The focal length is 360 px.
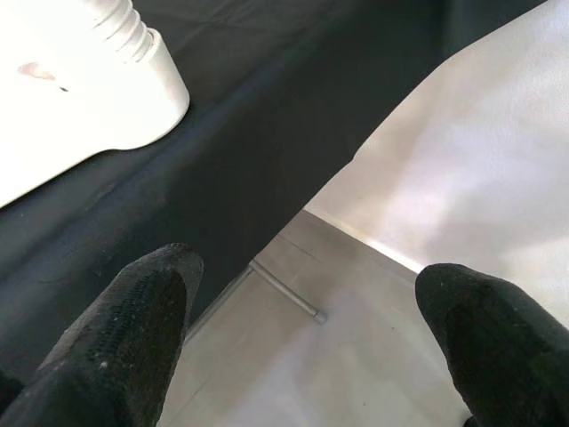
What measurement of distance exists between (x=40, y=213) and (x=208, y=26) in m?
0.213

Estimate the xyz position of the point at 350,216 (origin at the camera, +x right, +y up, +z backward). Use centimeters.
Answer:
(15.5, 0.3, -87.1)

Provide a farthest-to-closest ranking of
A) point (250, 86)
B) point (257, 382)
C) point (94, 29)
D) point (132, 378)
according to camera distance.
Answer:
point (257, 382) → point (250, 86) → point (94, 29) → point (132, 378)

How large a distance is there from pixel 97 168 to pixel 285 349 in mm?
682

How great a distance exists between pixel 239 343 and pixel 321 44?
0.726m

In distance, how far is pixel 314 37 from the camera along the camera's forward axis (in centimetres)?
26.8

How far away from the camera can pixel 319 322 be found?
832mm

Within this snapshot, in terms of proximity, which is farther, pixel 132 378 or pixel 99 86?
pixel 99 86

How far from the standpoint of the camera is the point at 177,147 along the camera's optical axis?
230 millimetres

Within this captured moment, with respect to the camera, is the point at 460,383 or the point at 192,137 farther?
the point at 192,137

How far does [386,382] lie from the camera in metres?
0.761

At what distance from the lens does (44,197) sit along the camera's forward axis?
0.228m

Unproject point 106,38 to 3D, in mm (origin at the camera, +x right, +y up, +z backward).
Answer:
(-94, 94, -187)

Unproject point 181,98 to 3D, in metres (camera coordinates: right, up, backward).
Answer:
(-0.068, 0.078, -0.233)

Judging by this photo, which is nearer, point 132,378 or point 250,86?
point 132,378

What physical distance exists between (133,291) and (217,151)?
188mm

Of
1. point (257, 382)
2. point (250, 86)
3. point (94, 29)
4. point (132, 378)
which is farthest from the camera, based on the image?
point (257, 382)

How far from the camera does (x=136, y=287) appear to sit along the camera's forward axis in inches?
2.80

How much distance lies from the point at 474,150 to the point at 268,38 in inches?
14.01

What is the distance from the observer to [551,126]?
404 millimetres

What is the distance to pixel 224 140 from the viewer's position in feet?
0.811

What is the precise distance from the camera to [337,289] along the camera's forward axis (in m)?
0.856

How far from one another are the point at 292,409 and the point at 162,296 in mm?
796
